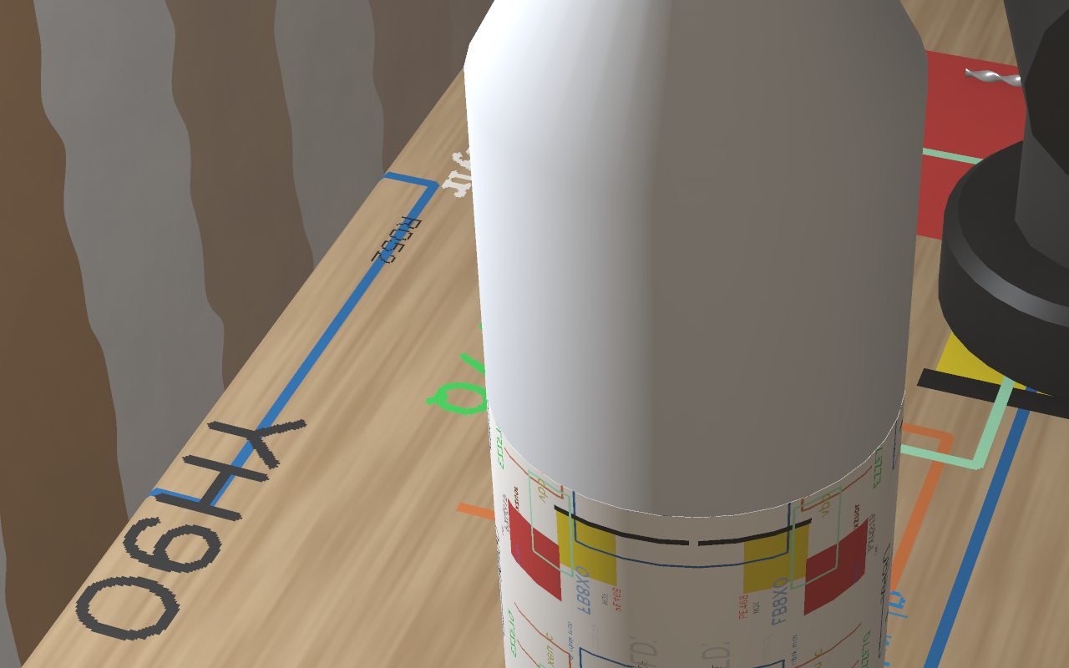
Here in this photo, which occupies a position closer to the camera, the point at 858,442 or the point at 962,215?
the point at 858,442

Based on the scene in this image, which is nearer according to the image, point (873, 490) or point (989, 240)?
point (873, 490)

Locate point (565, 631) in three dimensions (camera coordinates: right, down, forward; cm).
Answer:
(0.7, 6.3, 51.5)

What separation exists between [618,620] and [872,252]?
0.329 ft

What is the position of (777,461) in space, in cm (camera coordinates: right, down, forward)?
(4.7, 2.5, 47.2)

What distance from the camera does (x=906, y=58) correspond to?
17.65 inches

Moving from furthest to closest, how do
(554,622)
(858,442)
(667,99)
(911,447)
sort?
(911,447), (554,622), (858,442), (667,99)

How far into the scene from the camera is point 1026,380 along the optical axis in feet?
2.40

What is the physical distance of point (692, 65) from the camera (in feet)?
1.39

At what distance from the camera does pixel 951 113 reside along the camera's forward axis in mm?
848

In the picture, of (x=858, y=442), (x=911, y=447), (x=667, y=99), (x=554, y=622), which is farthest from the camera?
(x=911, y=447)

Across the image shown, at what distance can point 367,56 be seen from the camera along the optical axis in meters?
1.52

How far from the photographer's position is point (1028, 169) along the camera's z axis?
724mm

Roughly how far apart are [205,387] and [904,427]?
744 millimetres

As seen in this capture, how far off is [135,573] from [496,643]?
107 millimetres

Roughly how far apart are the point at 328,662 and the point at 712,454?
0.22 m

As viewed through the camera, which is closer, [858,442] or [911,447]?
[858,442]

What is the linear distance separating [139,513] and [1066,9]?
0.979 ft

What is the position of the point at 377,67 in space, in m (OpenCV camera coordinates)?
(-0.100, -0.169, 1.543)

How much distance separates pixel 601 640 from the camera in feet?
1.67

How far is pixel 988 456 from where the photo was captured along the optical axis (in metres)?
0.71

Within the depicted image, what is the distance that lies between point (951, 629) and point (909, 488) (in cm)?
5.6

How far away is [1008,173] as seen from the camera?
30.00 inches
